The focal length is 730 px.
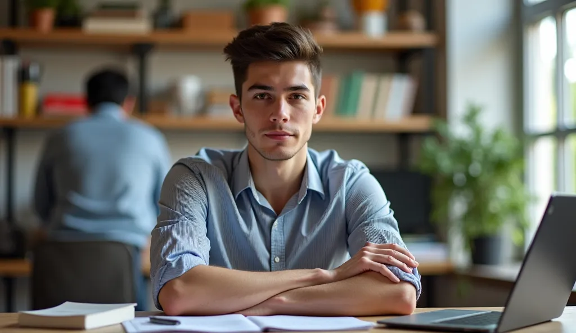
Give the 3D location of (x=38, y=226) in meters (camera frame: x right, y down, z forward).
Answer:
(-1.38, 0.33, 4.03)

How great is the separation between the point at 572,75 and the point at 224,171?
216 cm

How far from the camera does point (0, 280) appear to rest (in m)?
4.03

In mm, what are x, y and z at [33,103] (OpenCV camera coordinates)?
(-1335, -329, 3832)

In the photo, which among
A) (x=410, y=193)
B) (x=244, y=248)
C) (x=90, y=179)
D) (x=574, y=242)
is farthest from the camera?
(x=410, y=193)

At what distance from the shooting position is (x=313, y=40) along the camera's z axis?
1937 millimetres

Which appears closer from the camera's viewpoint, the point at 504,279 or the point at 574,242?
the point at 574,242

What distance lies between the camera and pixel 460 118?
3777 millimetres

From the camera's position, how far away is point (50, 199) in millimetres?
3275

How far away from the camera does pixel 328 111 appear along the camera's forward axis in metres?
3.94

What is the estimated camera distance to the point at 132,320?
1.42 meters

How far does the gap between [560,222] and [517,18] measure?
2.85 metres

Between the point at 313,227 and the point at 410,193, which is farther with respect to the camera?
the point at 410,193

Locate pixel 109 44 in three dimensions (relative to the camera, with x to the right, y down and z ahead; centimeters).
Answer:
(-98, -67, 399)

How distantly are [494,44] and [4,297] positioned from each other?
3013mm

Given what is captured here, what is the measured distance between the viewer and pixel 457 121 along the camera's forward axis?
389 centimetres

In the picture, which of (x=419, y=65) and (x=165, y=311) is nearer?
(x=165, y=311)

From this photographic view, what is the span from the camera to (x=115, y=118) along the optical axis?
3.23 meters

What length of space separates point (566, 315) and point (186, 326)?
828 millimetres

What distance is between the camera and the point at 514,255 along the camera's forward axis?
386 cm

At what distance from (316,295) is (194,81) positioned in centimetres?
262

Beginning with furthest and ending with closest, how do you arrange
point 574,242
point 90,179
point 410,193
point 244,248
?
point 410,193, point 90,179, point 244,248, point 574,242

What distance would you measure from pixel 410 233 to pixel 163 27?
174 centimetres
